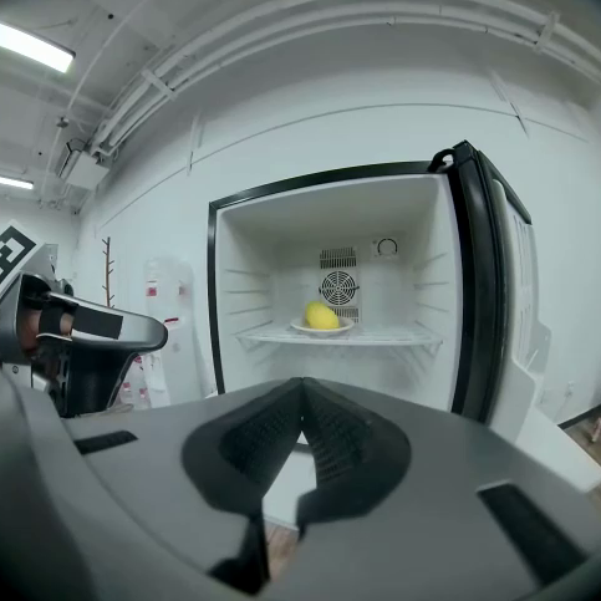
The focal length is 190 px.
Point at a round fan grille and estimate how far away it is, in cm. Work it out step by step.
Position in the image: (339, 286)
Opposite edges: (328, 277), (350, 299)
Size in pixels = sqrt((350 - 328)**2 + (299 - 277)**2) = 31 px
Real size ~ 7.5 cm
Distance = focal length * real size / size in pixels = 190 * 7.5 / 31 = 46.0 cm
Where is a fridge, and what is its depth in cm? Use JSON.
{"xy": [422, 251], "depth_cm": 31.8}
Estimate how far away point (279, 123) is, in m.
1.050
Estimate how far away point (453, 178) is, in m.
0.195
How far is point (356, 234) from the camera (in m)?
0.440
